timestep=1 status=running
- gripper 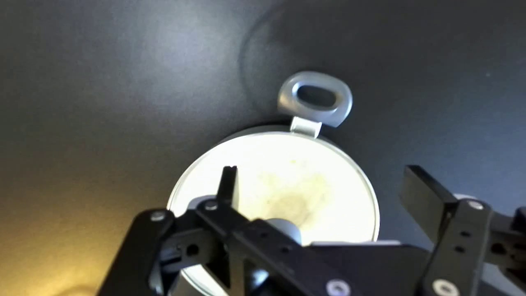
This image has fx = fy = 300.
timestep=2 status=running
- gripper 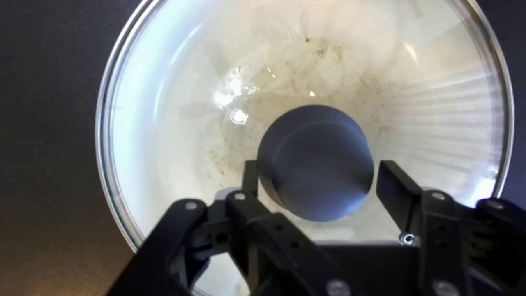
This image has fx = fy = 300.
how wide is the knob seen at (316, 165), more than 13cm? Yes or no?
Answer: No.
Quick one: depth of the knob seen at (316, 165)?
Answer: Approx. 16.0cm.
